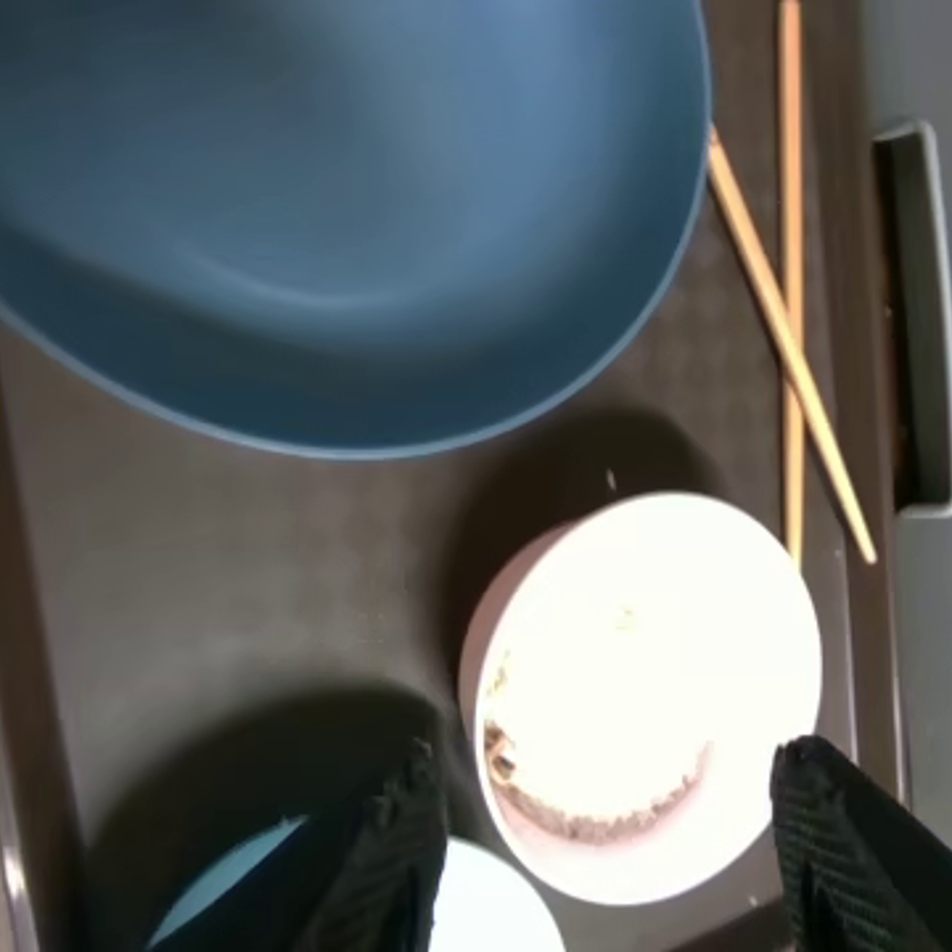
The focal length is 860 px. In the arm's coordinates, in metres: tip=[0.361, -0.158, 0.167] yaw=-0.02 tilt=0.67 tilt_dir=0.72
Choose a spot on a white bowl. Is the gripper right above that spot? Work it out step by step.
White bowl: at (675, 556)
Going straight down, the gripper lands at: (290, 581)
Error right in the image ≈ 0.116 m
Error up in the image ≈ 0.003 m
Image right, in the arm's axes = (cos(yaw), sin(yaw)) = (cos(-0.02), sin(-0.02)) = (1.000, -0.020)
Image up, in the arm's axes = (-sin(yaw), cos(yaw)) = (0.020, 1.000)
Move = error right · image right + error up · image up = 0.116 · (1.000, -0.020) + 0.003 · (0.020, 1.000) = (0.116, 0.001) m
New position = tip + move = (0.361, -0.158) + (0.116, 0.001) = (0.477, -0.157) m
Length of the move = √(0.116² + 0.001²) = 0.116 m
Lined up (within 0.02 m)? 0.116 ≥ 0.02, so no
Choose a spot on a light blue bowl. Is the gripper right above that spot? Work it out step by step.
Light blue bowl: at (321, 210)
Going straight down, the gripper lands at: (290, 581)
Error right in the image ≈ 0.007 m
Error up in the image ≈ 0.104 m
Image right, in the arm's axes = (cos(yaw), sin(yaw)) = (cos(-0.02), sin(-0.02)) = (1.000, -0.020)
Image up, in the arm's axes = (-sin(yaw), cos(yaw)) = (0.020, 1.000)
Move = error right · image right + error up · image up = 0.007 · (1.000, -0.020) + 0.104 · (0.020, 1.000) = (0.009, 0.104) m
New position = tip + move = (0.361, -0.158) + (0.009, 0.104) = (0.370, -0.054) m
Length of the move = √(0.009² + 0.104²) = 0.104 m
Lined up (within 0.02 m)? 0.104 ≥ 0.02, so no
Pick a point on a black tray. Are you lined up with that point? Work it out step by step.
Black tray: at (215, 591)
Going straight down, the gripper lands at: (290, 581)
Error right in the image ≈ -0.020 m
Error up in the image ≈ -0.001 m
Image right, in the arm's axes = (cos(yaw), sin(yaw)) = (cos(-0.02), sin(-0.02)) = (1.000, -0.020)
Image up, in the arm's axes = (-sin(yaw), cos(yaw)) = (0.020, 1.000)
Move = error right · image right + error up · image up = -0.020 · (1.000, -0.020) + (-0.001) · (0.020, 1.000) = (-0.020, -0.001) m
New position = tip + move = (0.361, -0.158) + (-0.020, -0.001) = (0.341, -0.159) m
Length of the move = √((-0.020)² + (-0.001)²) = 0.02002 m
Lined up (within 0.02 m)? 0.02002 ≥ 0.02, so no
